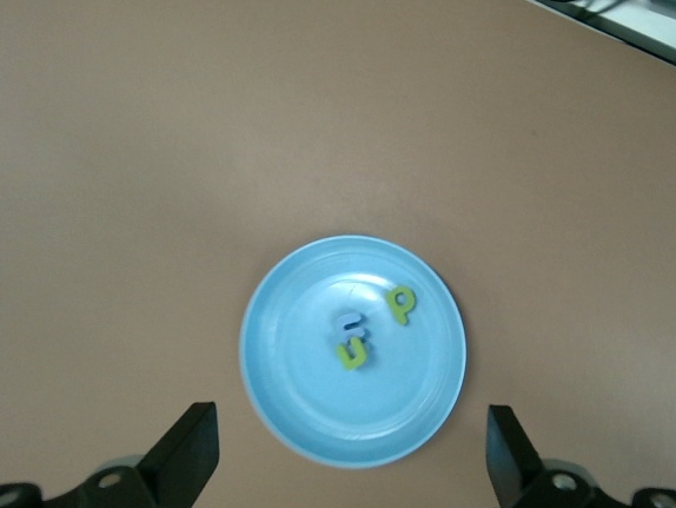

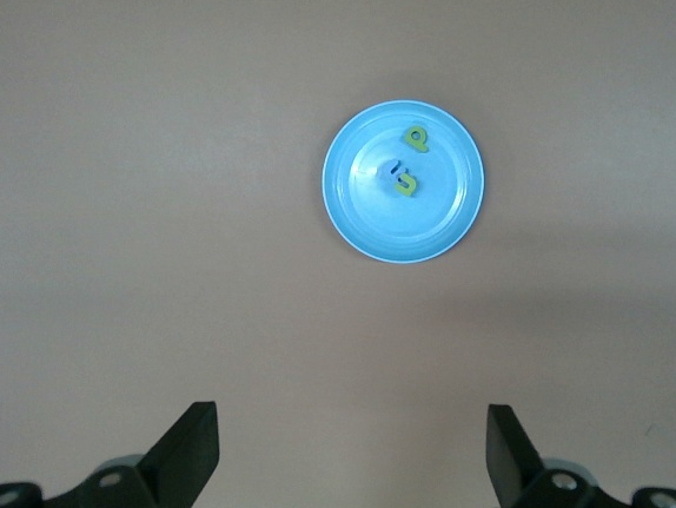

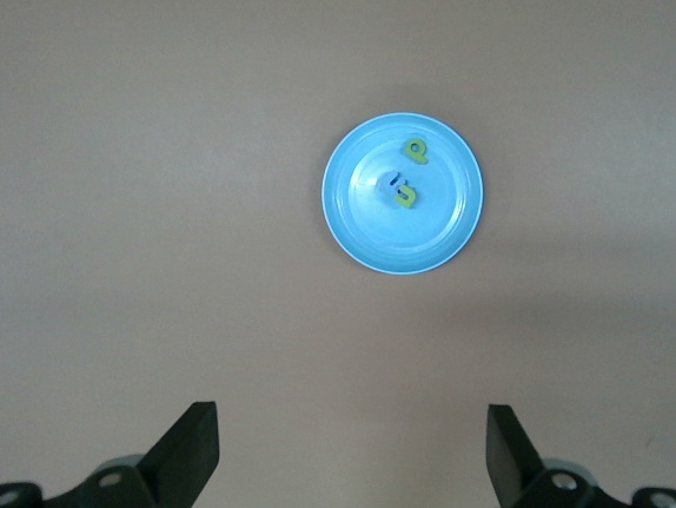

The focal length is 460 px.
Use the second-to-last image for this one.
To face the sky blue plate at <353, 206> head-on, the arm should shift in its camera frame up.
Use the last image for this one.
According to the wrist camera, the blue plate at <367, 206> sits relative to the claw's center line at 91 mm up.
